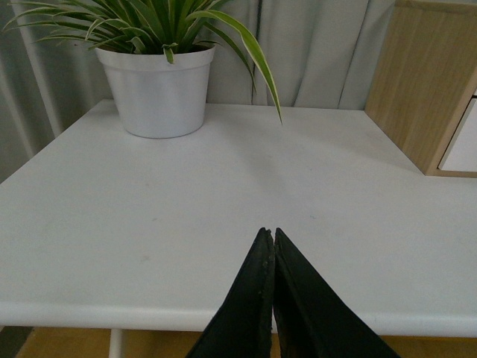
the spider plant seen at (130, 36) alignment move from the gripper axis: 14.8 cm left / 4.0 cm up
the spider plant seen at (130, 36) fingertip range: 37.4 cm
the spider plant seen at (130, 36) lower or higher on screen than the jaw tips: higher
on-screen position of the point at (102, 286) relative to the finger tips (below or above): below
